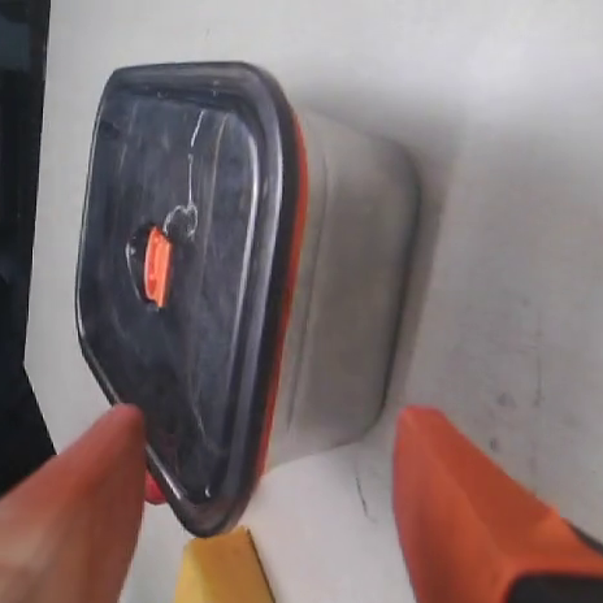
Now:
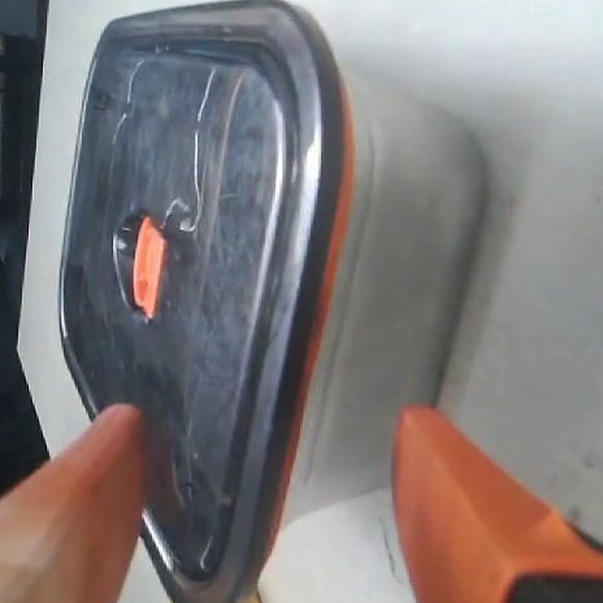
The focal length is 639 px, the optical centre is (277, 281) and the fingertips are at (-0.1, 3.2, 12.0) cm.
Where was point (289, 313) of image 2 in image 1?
[266, 285]
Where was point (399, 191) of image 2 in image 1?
[349, 201]
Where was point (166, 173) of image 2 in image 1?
[170, 192]
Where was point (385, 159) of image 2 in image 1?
[336, 176]
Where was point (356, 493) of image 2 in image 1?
[332, 445]
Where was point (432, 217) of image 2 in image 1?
[376, 220]
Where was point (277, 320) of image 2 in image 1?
[257, 295]
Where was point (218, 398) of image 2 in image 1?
[217, 360]
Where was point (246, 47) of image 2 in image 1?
[227, 97]
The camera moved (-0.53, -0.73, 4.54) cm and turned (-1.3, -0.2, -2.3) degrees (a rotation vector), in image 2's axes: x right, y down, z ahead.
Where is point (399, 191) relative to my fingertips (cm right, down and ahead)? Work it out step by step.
In image 1: (349, 201)
Lens distortion: small
Without the rotation = (349, 201) rotated by (1.3, 0.2, 2.3) degrees = (355, 189)
Disparity in x = 355 - 399 = -44 px
Pixels from centre = 355 - 277 = 78 px
Depth = (focal length × move right - pixels from centre × move ahead) / disparity = (639 × (-0.53) - 78 × 4.54) / (-44) = (-338.67 - 354.12) / (-44) = -692.79 / (-44) = 15.7 cm
Right of the camera = (x - centre x) × depth / focal length = (399 - 277) × 15.7 / 639 = 3.0 cm
Down from the camera = (y - centre y) × depth / focal length = (191 - 281) × 15.7 / 639 = -2.2 cm
Offset = (right, down, depth) - fingertips = (3.0, -2.2, 15.7) - (-0.1, 3.2, 12.0) = (3.1, -5.4, 3.7) cm
Between the fingers? no
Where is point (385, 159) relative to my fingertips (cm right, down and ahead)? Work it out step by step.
In image 1: (336, 176)
Lens distortion: small
Without the rotation = (336, 176) rotated by (1.3, 0.2, 2.3) degrees = (343, 164)
Disparity in x = 343 - 385 = -42 px
Pixels from centre = 343 - 277 = 66 px
Depth = (focal length × move right - pixels from centre × move ahead) / disparity = (639 × (-0.53) - 66 × 4.54) / (-42) = (-338.67 - 299.64) / (-42) = -638.31 / (-42) = 15.2 cm
Right of the camera = (x - centre x) × depth / focal length = (385 - 277) × 15.2 / 639 = 2.6 cm
Down from the camera = (y - centre y) × depth / focal length = (159 - 281) × 15.2 / 639 = -2.9 cm
Offset = (right, down, depth) - fingertips = (2.6, -2.9, 15.2) - (-0.1, 3.2, 12.0) = (2.7, -6.1, 3.2) cm
Between the fingers? no
